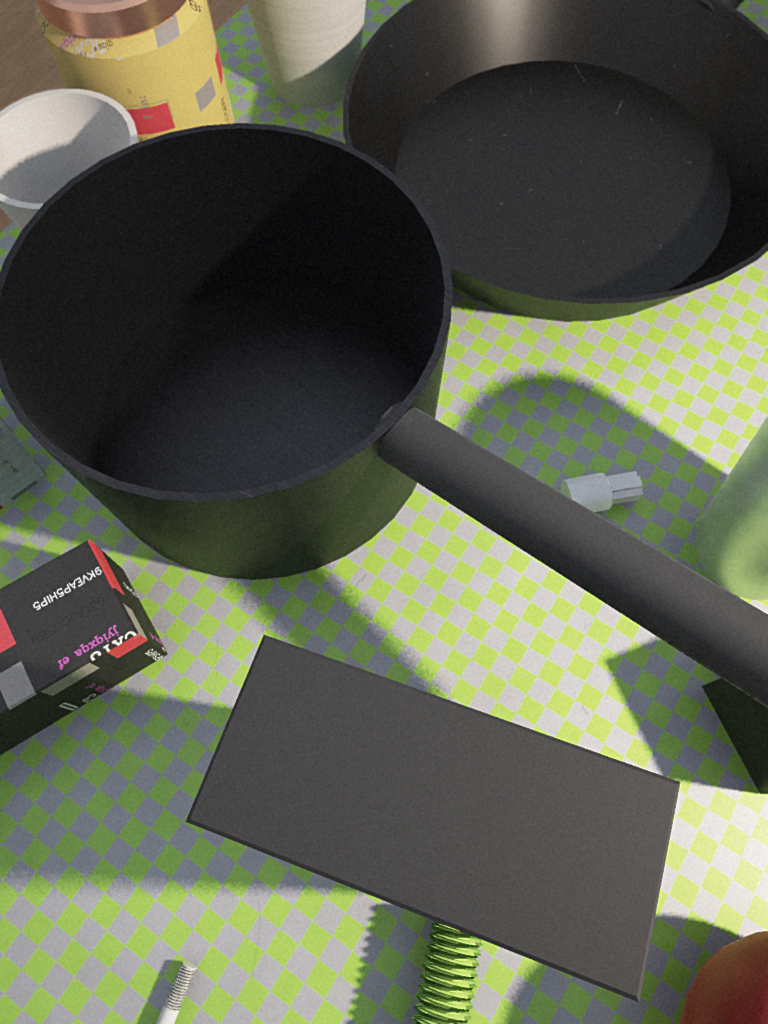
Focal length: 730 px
How far does the camera sit from the plug near x=603, y=490?
[1] 102.4 cm
[2] 181.5 cm
[3] 32.6 cm
[4] 57.8 cm
3
Between the pan near x=574, y=145 and the bolt near x=177, y=994, which is nearer the lens?
[1] the bolt
[2] the pan
1
How far into the scene is the box near x=444, y=812, counting from the camera?
[1] 6.6 cm
[2] 13.7 cm
2
As seen in the photo, which lies farther from the camera: the spot at pixel x=9, y=588 or the spot at pixel x=183, y=247?
[1] the spot at pixel x=9, y=588
[2] the spot at pixel x=183, y=247
2
Say the depth of the spot at pixel x=61, y=241.
[1] 29.9 cm
[2] 64.6 cm
1
Is the spot at pixel x=710, y=754 nearer than 10 cm to the camera or not?
[1] No
[2] Yes
1
Who is nearer to the camera, the spot at pixel x=635, y=994 or the spot at pixel x=54, y=1020?
[1] the spot at pixel x=635, y=994
[2] the spot at pixel x=54, y=1020
1
How far into the scene is the spot at pixel x=150, y=983, counting from the camera?
[1] 13.0 cm
[2] 26.9 cm
[3] 9.0 cm
[4] 18.7 cm
2
